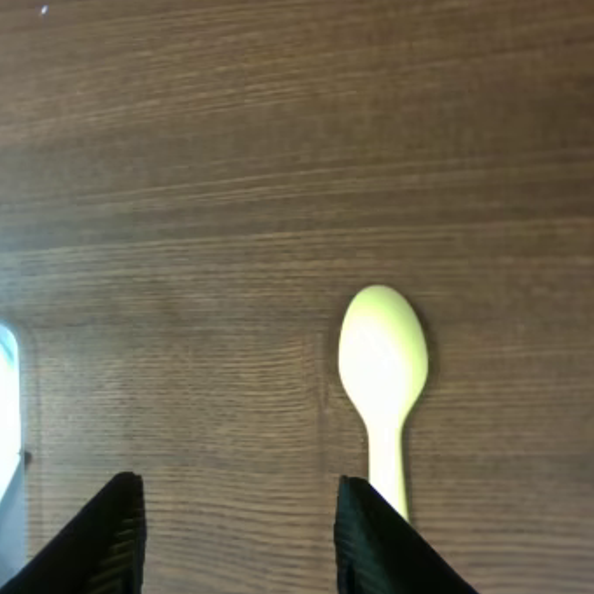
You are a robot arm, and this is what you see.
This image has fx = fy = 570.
1. From the gripper's fingertips, is the yellow spoon at (381, 345) farther than 8.6 centimeters away in a straight line?
A: No
B: Yes
B
2. To get the yellow spoon at (381, 345) onto the white utensil handle at (386, 451), is the required image direction down or up?
A: down
B: up
A
3. Looking at this wrist camera image, in which direction, left or right, would the white utensil handle at (386, 451) have to be shifted to sit in line with the gripper?
A: right
B: left
B
